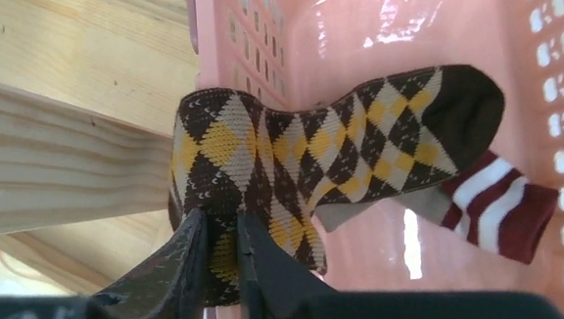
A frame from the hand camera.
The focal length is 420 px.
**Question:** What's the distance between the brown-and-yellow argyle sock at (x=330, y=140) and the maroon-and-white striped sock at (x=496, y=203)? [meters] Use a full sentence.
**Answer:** The estimated distance from the maroon-and-white striped sock at (x=496, y=203) to the brown-and-yellow argyle sock at (x=330, y=140) is 0.111 meters.

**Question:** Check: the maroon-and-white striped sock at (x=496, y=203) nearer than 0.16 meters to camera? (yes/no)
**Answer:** no

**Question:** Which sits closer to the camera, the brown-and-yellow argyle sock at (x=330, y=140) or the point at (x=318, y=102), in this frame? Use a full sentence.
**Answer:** Looking at the brown-and-yellow argyle sock at (x=330, y=140) and the point at (x=318, y=102), the camera sits closer to the brown-and-yellow argyle sock at (x=330, y=140).

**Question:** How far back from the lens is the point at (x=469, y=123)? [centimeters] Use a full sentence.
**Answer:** The point at (x=469, y=123) is at a depth of 26.3 centimeters.

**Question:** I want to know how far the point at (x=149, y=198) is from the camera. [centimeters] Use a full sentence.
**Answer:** The point at (x=149, y=198) is at a depth of 22.9 centimeters.

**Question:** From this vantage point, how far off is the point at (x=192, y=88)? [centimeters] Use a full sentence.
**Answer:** Seen from the camera, the point at (x=192, y=88) lies at a depth of 32.2 centimeters.

